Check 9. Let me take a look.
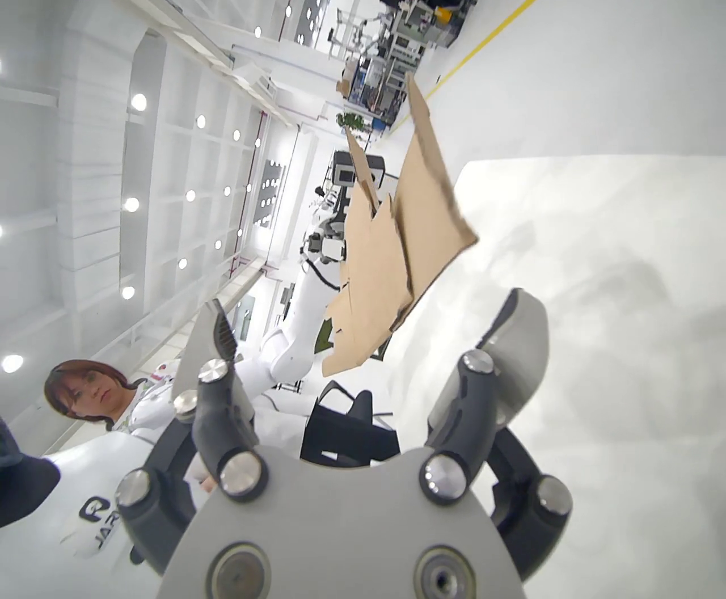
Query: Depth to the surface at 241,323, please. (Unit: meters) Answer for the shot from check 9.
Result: It's 6.60 metres away.
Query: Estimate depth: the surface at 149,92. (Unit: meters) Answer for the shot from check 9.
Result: That's 3.97 metres.
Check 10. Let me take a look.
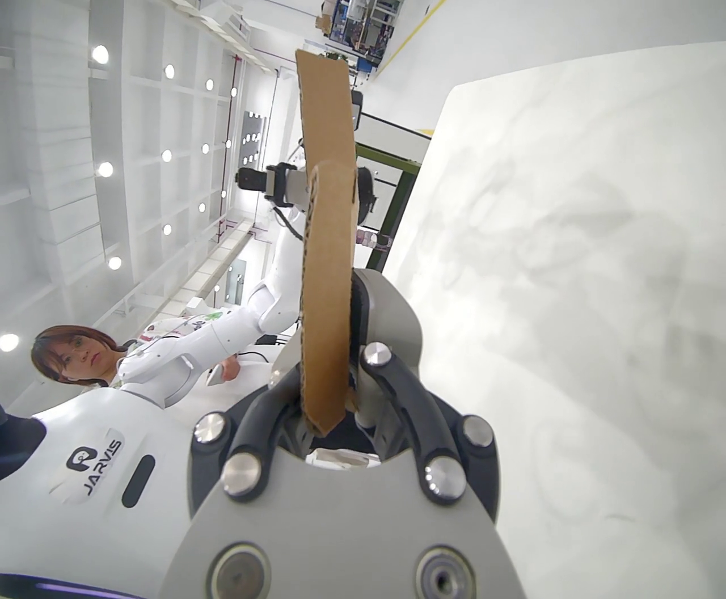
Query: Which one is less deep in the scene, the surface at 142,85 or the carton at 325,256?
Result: Closer: the carton at 325,256
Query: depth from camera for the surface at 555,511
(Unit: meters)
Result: Somewhere near 0.20 metres.
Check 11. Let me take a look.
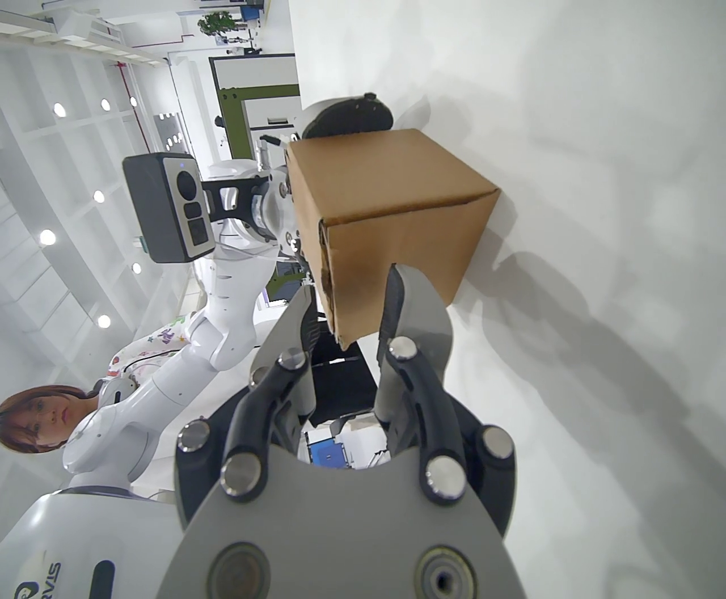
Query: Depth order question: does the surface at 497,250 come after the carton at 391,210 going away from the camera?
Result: yes
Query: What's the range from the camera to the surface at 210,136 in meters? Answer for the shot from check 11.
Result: It's about 5.70 metres away.
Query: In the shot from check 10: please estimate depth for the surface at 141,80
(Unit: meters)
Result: Its depth is about 4.00 metres.
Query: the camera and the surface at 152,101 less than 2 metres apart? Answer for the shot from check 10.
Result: no
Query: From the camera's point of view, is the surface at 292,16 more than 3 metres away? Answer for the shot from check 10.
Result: yes
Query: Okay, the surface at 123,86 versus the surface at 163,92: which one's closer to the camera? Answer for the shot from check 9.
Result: It looks like the surface at 123,86 is nearer.
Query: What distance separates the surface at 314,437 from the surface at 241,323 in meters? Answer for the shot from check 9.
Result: 6.28 metres or so.
